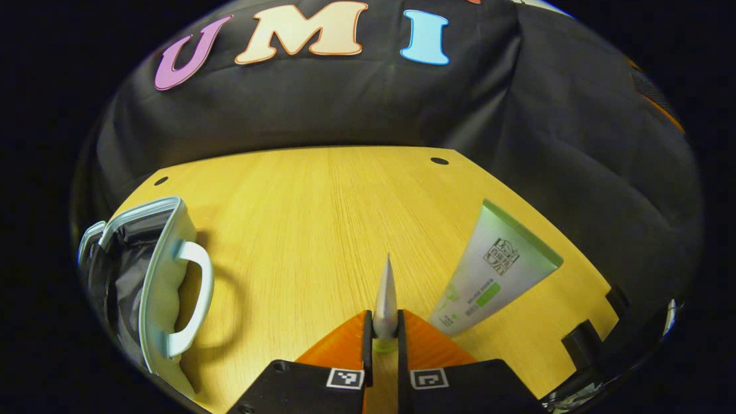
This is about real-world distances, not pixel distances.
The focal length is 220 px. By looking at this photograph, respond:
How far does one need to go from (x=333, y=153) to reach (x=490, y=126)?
572 mm

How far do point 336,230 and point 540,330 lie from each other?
1.059 feet

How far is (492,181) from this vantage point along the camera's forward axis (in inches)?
20.01

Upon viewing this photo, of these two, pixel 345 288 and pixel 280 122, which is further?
pixel 280 122

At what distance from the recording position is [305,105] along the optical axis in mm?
514

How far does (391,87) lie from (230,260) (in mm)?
601

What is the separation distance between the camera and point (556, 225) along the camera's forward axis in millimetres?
548

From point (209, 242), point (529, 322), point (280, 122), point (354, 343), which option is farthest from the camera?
point (280, 122)

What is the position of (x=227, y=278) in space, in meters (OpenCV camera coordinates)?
(-0.175, 0.094, 0.206)

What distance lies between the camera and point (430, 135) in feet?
2.131

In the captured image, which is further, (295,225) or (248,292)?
(295,225)

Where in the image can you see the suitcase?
(155, 279)

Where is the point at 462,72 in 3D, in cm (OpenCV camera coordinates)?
(28.0, -49.5, 49.4)

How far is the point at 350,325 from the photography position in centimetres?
10.9

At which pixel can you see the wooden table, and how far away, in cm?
(308, 232), 29.1 cm

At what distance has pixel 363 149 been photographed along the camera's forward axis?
60.4 centimetres

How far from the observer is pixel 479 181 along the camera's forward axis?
1.613ft

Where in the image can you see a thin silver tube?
[385,299]

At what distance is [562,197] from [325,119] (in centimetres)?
80.5

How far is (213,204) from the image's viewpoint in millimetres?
336
